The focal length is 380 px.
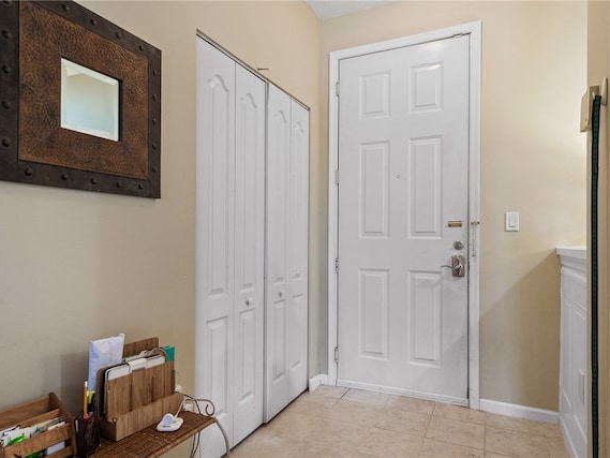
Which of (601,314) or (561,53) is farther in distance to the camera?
(561,53)

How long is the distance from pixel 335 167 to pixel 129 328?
6.12 feet

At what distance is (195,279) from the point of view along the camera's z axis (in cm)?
166

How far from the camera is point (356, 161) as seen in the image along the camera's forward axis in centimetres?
275

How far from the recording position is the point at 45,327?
3.53ft

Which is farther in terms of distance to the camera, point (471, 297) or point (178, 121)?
point (471, 297)

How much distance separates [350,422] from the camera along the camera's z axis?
7.34ft

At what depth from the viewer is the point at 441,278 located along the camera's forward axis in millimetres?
2506

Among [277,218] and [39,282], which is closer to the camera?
[39,282]

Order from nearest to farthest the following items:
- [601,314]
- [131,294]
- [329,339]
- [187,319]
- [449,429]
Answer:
1. [601,314]
2. [131,294]
3. [187,319]
4. [449,429]
5. [329,339]

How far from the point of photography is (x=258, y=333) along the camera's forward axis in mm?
2112

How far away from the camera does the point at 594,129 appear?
1.09 meters

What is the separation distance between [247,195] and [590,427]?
1634 millimetres

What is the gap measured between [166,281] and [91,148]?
1.87 ft

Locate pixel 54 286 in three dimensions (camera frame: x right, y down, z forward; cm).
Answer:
(-72, 17, 110)

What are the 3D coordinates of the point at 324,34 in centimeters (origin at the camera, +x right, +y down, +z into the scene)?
(14, -144, 286)

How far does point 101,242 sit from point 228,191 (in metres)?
0.73

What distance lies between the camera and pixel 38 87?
40.1 inches

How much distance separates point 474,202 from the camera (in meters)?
2.42

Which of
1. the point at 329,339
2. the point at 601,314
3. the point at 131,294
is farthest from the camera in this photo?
the point at 329,339

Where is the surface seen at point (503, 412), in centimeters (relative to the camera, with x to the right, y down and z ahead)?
(121, 112, 234)

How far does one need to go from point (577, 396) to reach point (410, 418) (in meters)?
0.89

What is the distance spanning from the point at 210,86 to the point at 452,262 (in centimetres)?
178
